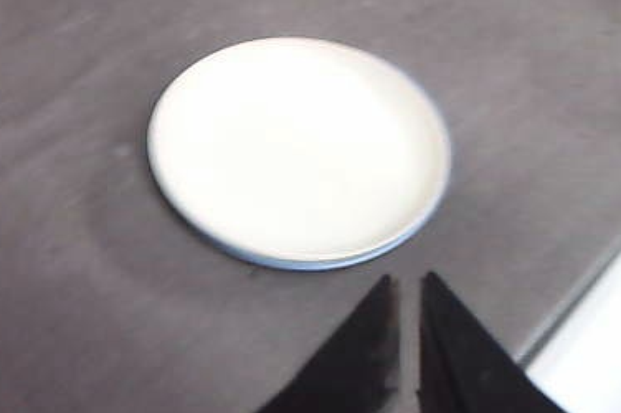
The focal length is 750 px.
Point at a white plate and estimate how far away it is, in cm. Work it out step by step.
Location: (301, 149)
Edge pixels: (149, 153), (450, 153)
Span in pixels = 450 - 149 = 301 px
Real span ≈ 21.0 cm
Distance = focal length × real span / span in pixels = 750 × 21.0 / 301 = 52.3 cm
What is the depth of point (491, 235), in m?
0.527
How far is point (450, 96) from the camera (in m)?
0.607
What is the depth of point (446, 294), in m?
0.115
